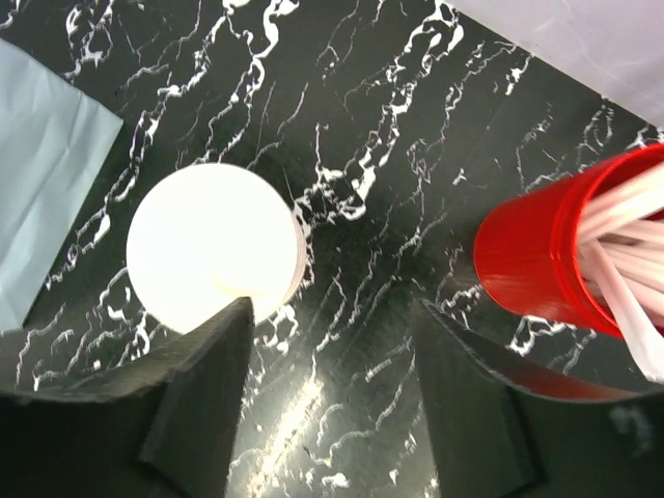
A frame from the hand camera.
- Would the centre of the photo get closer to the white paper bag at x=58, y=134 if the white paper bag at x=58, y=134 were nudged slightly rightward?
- Yes
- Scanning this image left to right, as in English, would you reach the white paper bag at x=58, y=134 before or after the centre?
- Before
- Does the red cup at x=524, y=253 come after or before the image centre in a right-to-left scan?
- Before
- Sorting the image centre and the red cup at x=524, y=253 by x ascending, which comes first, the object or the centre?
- The centre
